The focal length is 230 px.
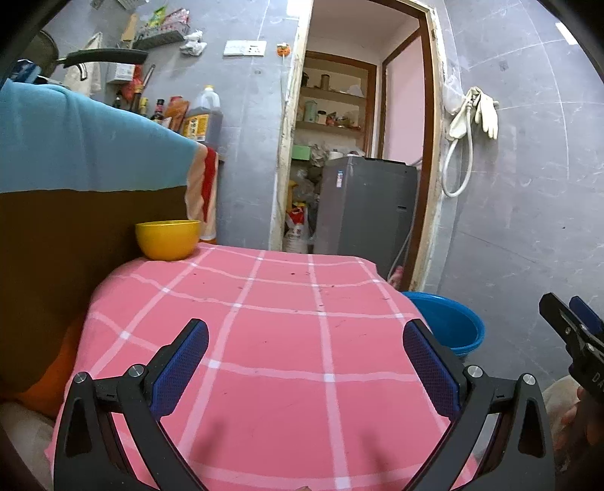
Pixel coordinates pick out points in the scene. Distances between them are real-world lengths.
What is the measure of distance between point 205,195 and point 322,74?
2042 millimetres

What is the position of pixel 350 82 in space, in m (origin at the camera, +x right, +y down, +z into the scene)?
(0.493, -1.781, 1.881)

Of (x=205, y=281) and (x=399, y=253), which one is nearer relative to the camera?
(x=205, y=281)

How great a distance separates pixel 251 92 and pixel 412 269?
1106 millimetres

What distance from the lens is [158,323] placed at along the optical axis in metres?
0.212

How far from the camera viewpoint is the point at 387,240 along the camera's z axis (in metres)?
1.385

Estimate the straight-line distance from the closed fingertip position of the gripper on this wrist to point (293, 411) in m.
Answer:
0.091

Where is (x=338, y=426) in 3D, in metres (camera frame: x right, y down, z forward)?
(0.027, 0.131, 0.140)

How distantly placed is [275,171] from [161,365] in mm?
851

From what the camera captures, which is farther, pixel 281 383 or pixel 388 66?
pixel 388 66

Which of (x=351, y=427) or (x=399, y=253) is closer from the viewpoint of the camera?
(x=351, y=427)

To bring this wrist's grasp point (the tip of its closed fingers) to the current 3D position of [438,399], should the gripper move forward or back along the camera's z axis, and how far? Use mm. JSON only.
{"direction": "back", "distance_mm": 66}

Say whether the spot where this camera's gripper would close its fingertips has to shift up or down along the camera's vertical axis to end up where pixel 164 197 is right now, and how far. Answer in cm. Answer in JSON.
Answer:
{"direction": "up", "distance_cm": 15.8}

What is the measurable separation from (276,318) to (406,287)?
3.455 feet

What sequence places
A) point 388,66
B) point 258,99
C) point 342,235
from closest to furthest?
point 258,99
point 342,235
point 388,66

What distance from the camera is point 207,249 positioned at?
1.531 feet

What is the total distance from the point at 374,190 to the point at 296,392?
1.285m

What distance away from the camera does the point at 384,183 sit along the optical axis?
1.277 metres

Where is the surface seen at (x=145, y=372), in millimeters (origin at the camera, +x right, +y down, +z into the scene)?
(-58, 43, 62)

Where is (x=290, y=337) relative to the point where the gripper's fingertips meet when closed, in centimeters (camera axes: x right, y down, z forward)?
(-1.4, 5.3, 10.4)

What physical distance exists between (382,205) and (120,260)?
4.317 feet

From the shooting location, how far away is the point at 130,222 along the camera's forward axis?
1.059 ft

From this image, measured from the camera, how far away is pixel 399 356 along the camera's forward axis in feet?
0.722

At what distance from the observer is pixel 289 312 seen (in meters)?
0.283

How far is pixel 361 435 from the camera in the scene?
0.431 feet

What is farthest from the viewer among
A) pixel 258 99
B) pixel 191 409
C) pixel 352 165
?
pixel 352 165

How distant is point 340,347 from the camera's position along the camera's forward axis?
226mm
